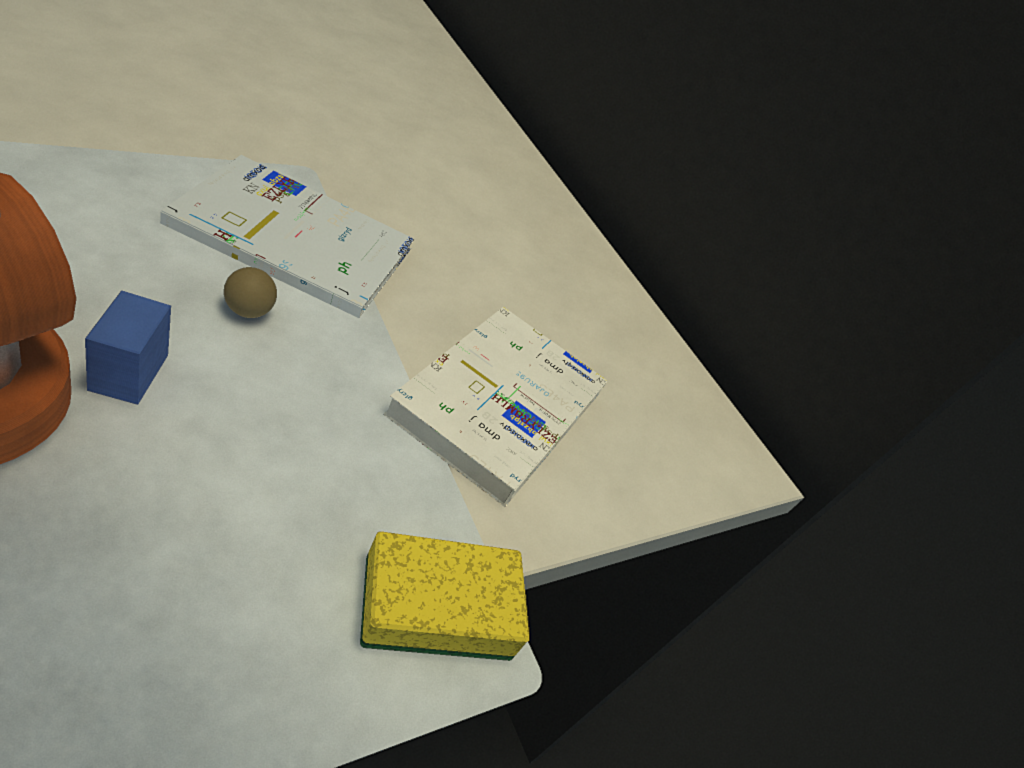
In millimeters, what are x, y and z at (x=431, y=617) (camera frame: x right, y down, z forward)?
(-48, 138, 428)

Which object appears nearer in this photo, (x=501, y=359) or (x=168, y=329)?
(x=168, y=329)

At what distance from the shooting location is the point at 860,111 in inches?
25.19

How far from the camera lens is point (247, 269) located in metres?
0.561

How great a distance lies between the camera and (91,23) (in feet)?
2.602

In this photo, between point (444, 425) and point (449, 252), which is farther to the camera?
point (449, 252)

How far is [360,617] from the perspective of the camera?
44.5 centimetres

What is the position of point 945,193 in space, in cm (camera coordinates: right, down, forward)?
(35.1, -15.4, 58.7)

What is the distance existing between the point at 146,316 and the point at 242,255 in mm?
154

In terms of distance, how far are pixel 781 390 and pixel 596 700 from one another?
0.562 m

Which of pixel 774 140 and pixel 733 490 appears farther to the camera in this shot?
pixel 774 140

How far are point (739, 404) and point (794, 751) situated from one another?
98.3 cm

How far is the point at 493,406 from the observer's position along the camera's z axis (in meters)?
0.580

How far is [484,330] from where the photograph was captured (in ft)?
2.105

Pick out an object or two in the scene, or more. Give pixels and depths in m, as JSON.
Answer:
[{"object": "sponge", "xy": [443, 598], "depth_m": 0.440}, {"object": "block", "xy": [127, 347], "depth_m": 0.455}]

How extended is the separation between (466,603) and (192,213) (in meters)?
0.413

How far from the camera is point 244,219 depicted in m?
0.640

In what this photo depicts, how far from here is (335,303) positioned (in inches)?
24.53
